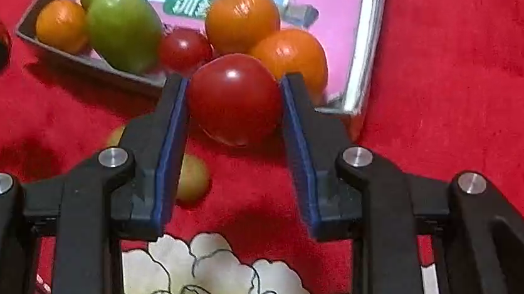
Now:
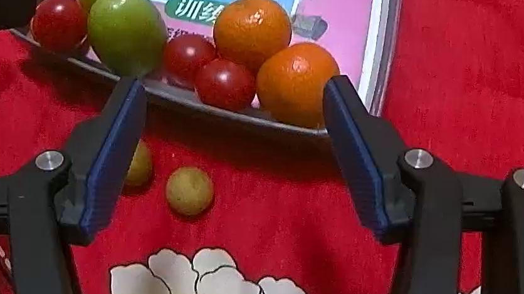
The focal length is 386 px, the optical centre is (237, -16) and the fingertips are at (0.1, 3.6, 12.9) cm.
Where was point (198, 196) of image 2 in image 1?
[192, 181]
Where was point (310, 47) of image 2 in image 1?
[297, 33]
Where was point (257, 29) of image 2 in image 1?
[244, 19]
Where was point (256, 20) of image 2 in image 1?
[243, 10]
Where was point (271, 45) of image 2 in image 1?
[258, 33]
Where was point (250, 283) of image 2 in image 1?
[245, 266]
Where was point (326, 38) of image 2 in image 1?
[317, 25]
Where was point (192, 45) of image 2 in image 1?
[185, 38]
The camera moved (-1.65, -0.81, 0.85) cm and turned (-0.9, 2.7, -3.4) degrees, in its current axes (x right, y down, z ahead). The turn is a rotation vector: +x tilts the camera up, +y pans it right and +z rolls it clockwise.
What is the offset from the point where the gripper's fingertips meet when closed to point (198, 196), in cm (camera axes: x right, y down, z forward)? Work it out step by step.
In image 1: (192, 181)
Lens distortion: significant, but it mostly cancels in the depth
Without the rotation = (192, 181) rotated by (0.9, -2.7, 3.4) degrees = (162, 171)
Shift in x = 162 - 198 = -36 px
Pixels from centre = 162 - 237 = -75 px
Depth = (focal length · move right - pixels from centre · move ahead) / shift = (386 · (-1.65) - (-75) · 0.85) / (-36) = (-636.9 - (-63.75)) / (-36) = -573.15 / (-36) = 15.9 cm
Right of the camera ≈ -1.8 cm
Down from the camera ≈ 9.9 cm
From the fingertips = (right, down, depth) - fingertips = (-1.8, 9.9, 15.9) - (0.1, 3.6, 12.9) = (-1.9, 6.3, 3.0) cm
Would the fingertips close on that exact spot? no
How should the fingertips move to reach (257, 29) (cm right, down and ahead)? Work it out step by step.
In image 1: (244, 19)
Lens distortion: small
Without the rotation = (244, 19) rotated by (0.9, -2.7, 3.4) degrees = (224, 13)
Shift in x = 224 - 257 = -33 px
Pixels from centre = 224 - 237 = -13 px
Depth = (focal length · move right - pixels from centre · move ahead) / shift = (386 · (-1.65) - (-13) · 0.85) / (-33) = (-636.9 - (-11.05)) / (-33) = -625.85 / (-33) = 19.0 cm
Right of the camera = (x - centre x) · depth / focal length = (257 - 237) · 19.0 / 386 = 1.0 cm
Down from the camera = (y - centre y) · depth / focal length = (29 - (-16)) · 19.0 / 386 = 2.2 cm
From the fingertips = (right, down, depth) - fingertips = (1.0, 2.2, 19.0) - (0.1, 3.6, 12.9) = (0.9, -1.4, 6.1) cm
Would the fingertips close on that exact spot? no
